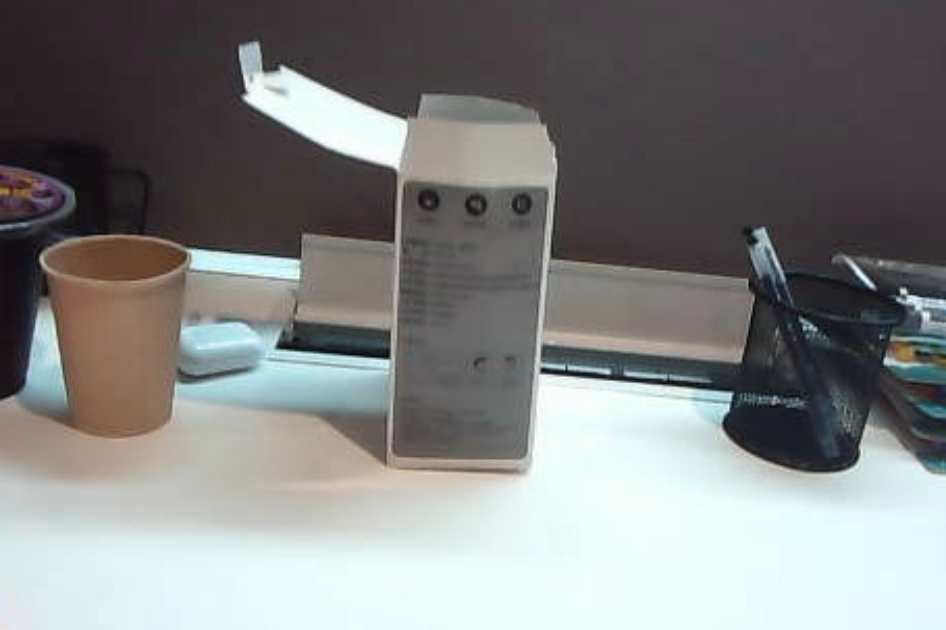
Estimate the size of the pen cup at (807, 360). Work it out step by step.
Actual size ≈ 12.1 cm
Endpoints: (775, 460), (834, 280)
Size in the image = √((834 − 775)² + (460 − 280)²) = 189 px
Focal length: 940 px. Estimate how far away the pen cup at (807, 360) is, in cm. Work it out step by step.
Distance = focal length × actual size / size in the image = 940 × 12.1 / 189 = 60.2 cm
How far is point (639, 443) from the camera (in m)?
0.567
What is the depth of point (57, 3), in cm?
66.9
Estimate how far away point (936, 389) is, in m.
0.615
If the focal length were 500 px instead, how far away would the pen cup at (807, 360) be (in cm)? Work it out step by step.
Distance = focal length × actual size / size in the image = 500 × 12.1 / 189 = 32.0 cm
